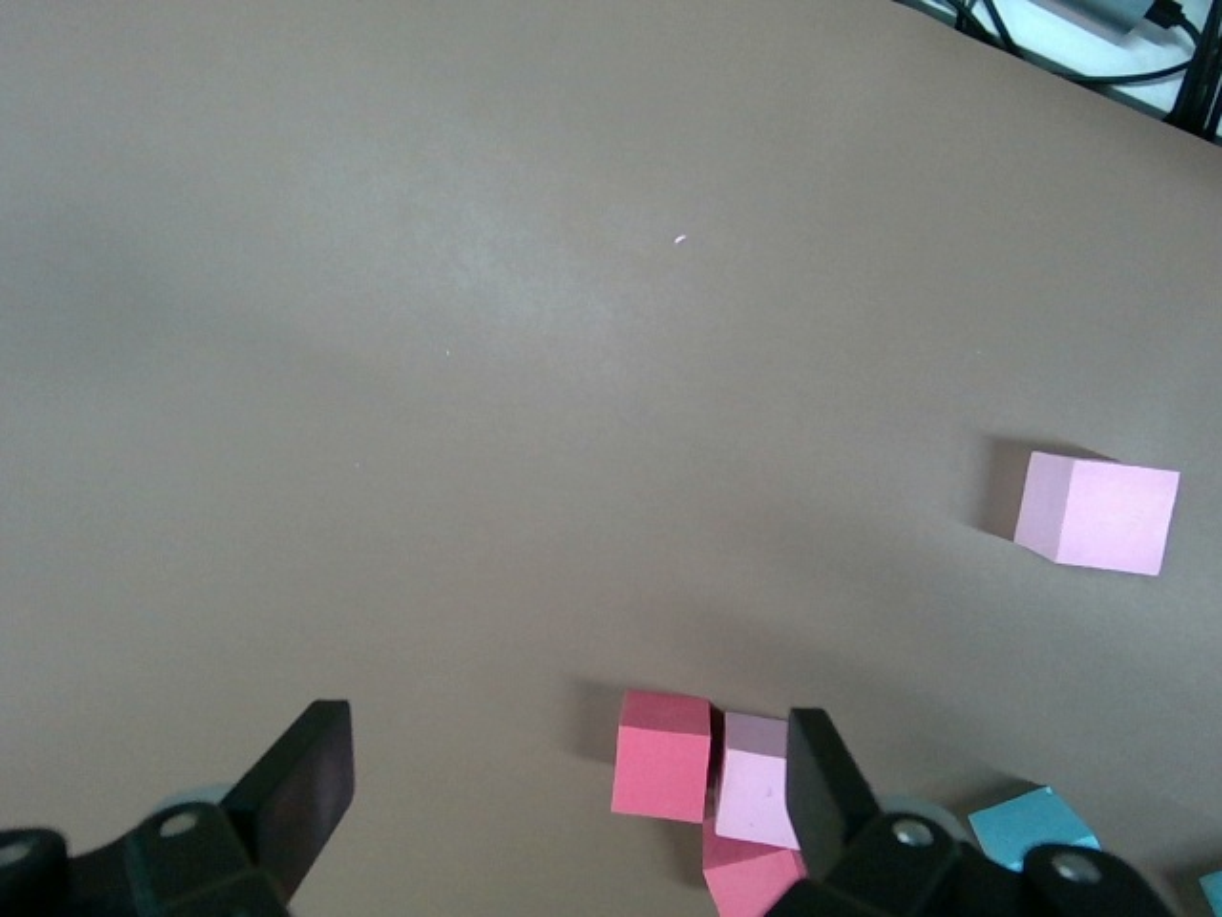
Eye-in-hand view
1. Planning a pinch grasp on the pink block at (663, 744): how wide is it? No need to be exact.
6 cm
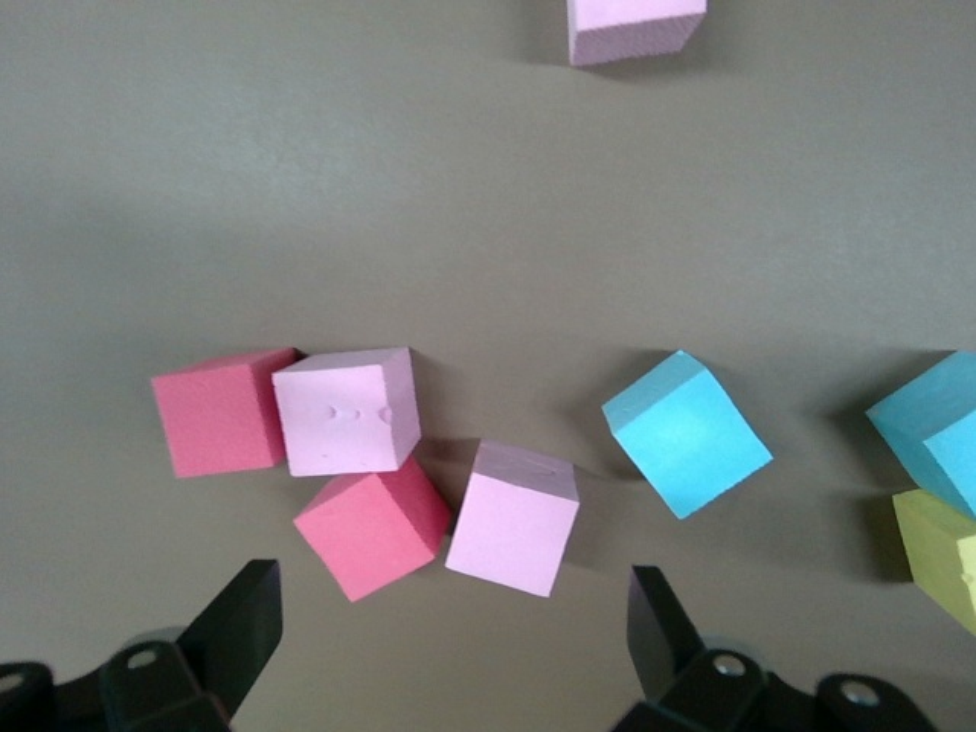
2. Planning a pinch grasp on the light blue block at (673, 420): how wide is it? No need to be exact.
6 cm
